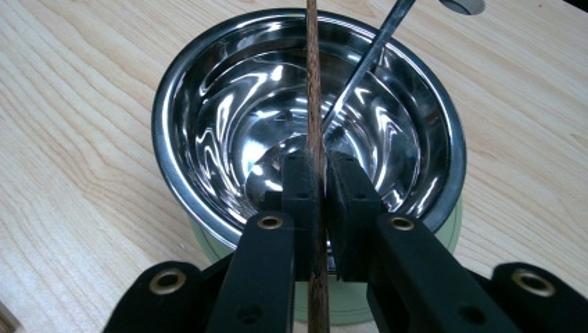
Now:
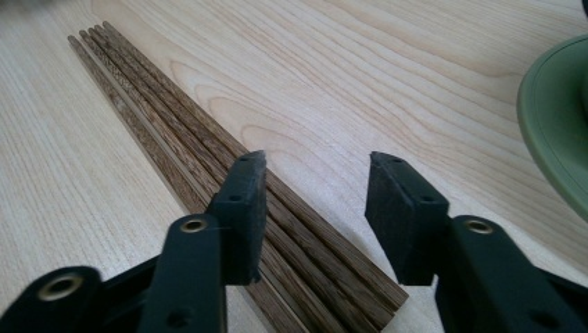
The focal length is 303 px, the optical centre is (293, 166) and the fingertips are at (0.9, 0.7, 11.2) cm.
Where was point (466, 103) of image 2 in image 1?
[151, 135]
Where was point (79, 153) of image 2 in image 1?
out of view
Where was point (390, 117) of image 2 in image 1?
[74, 151]
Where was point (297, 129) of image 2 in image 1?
out of view
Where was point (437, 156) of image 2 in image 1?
[102, 190]
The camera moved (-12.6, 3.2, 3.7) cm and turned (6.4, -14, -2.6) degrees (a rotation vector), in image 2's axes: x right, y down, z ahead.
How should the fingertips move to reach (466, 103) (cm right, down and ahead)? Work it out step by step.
In image 1: (151, 135)
Lens distortion: small
With the camera's turn undone = (151, 135) rotated by (-6.4, 14, 2.6) degrees = (235, 166)
Shift in x = 235 - 466 = -231 px
Pixels from centre = 235 - 293 = -58 px
Depth = (focal length * move right - pixels from centre * move ahead) / shift = (303 * (-12.6) - (-58) * 3.7) / (-231) = (-3817.8 - (-214.6)) / (-231) = -3603.2 / (-231) = 15.6 cm
Right of the camera = (x - centre x) * depth / focal length = (466 - 293) * 15.6 / 303 = 8.9 cm
Down from the camera = (y - centre y) * depth / focal length = (103 - 166) * 15.6 / 303 = -3.2 cm
From the fingertips = (right, down, depth) - fingertips = (8.9, -3.2, 15.6) - (0.9, 0.7, 11.2) = (8.0, -3.9, 4.4) cm
Between the fingers? no
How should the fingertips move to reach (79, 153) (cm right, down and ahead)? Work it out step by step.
In image 1: out of view, so can't triangulate
Depth ~ 15.2 cm
Right of the camera ~ -10.9 cm
Down from the camera ~ -0.7 cm
From the fingertips = (right, down, depth) - fingertips = (-10.9, -0.7, 15.2) - (0.9, 0.7, 11.2) = (-11.8, -1.4, 4.0) cm
Between the fingers? no
